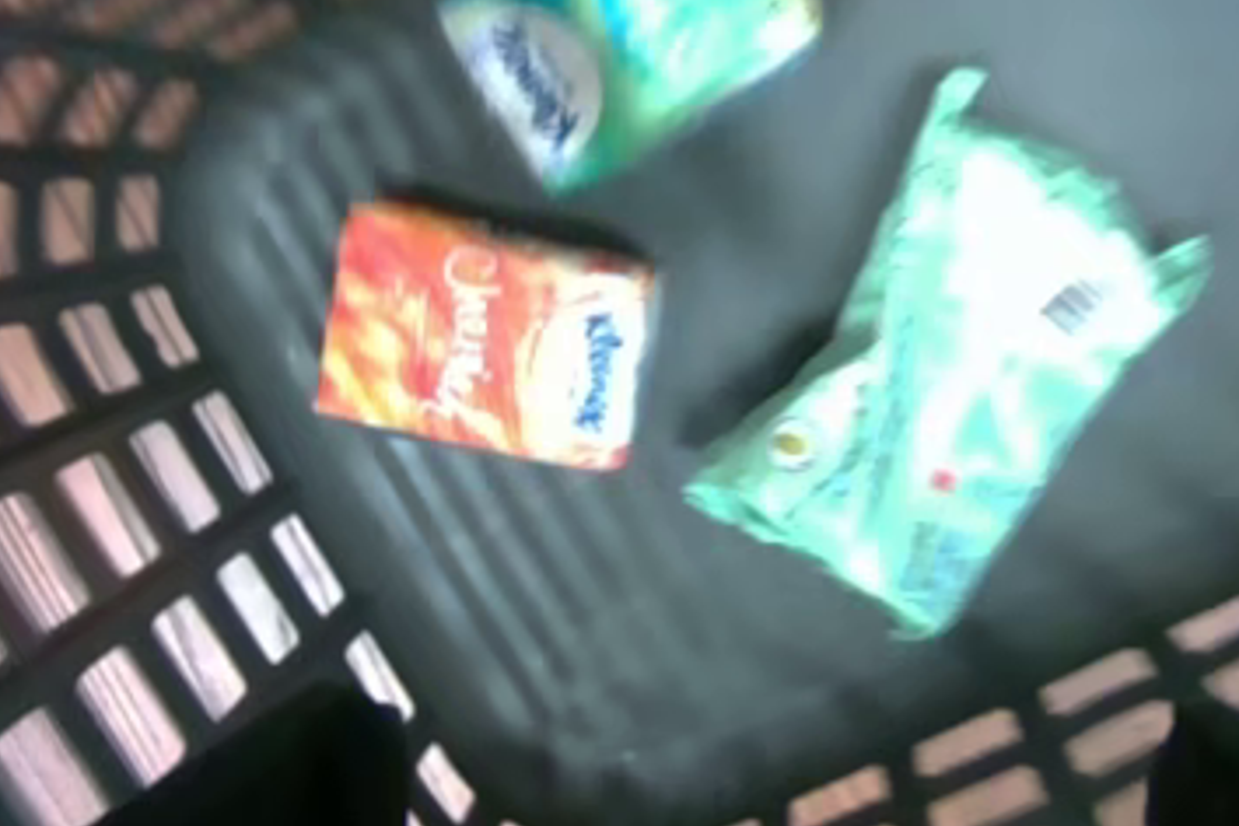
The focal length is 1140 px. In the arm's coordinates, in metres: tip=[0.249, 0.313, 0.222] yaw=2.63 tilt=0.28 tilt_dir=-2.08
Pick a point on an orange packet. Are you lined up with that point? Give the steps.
Orange packet: at (491, 327)
Going straight down, the gripper lands at: (767, 341)
Gap right in the picture ≈ -0.064 m
Gap up in the picture ≈ 0.008 m
Picture right, in the arm's axes = (cos(yaw), sin(yaw)) = (cos(2.63), sin(2.63)) = (-0.872, 0.490)
Picture up, in the arm's axes = (-sin(yaw), cos(yaw)) = (-0.490, -0.872)
Move = gap right × picture right + gap up × picture up = -0.064 × (-0.872, 0.490) + 0.008 × (-0.490, -0.872) = (0.052, -0.038) m
Goal = tip + move = (0.249, 0.313) + (0.052, -0.038) = (0.301, 0.275) m
Distance to move = √(0.052² + (-0.038)²) = 0.064 m
Lined up (within 0.02 m)? 0.064 ≥ 0.02, so no
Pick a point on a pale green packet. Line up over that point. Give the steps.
Pale green packet: at (887, 467)
Going straight down, the gripper lands at: (767, 341)
Gap right in the picture ≈ 0.029 m
Gap up in the picture ≈ -0.026 m
Picture right, in the arm's axes = (cos(yaw), sin(yaw)) = (cos(2.63), sin(2.63)) = (-0.872, 0.490)
Picture up, in the arm's axes = (-sin(yaw), cos(yaw)) = (-0.490, -0.872)
Move = gap right × picture right + gap up × picture up = 0.029 × (-0.872, 0.490) + (-0.026) × (-0.490, -0.872) = (-0.013, 0.037) m
Goal = tip + move = (0.249, 0.313) + (-0.013, 0.037) = (0.236, 0.350) m
Distance to move = √((-0.013)² + 0.037²) = 0.039 m
Lined up already (within 0.02 m)? 0.039 ≥ 0.02, so no
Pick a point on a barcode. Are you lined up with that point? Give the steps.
Barcode: at (1072, 306)
Going straight down, the gripper lands at: (767, 341)
Gap right in the picture ≈ 0.073 m
Gap up in the picture ≈ 0.013 m
Picture right, in the arm's axes = (cos(yaw), sin(yaw)) = (cos(2.63), sin(2.63)) = (-0.872, 0.490)
Picture up, in the arm's axes = (-sin(yaw), cos(yaw)) = (-0.490, -0.872)
Move = gap right × picture right + gap up × picture up = 0.073 × (-0.872, 0.490) + 0.013 × (-0.490, -0.872) = (-0.070, 0.024) m
Goal = tip + move = (0.249, 0.313) + (-0.070, 0.024) = (0.179, 0.337) m
Distance to move = √((-0.070)² + 0.024²) = 0.074 m
Lined up (within 0.02 m)? 0.074 ≥ 0.02, so no
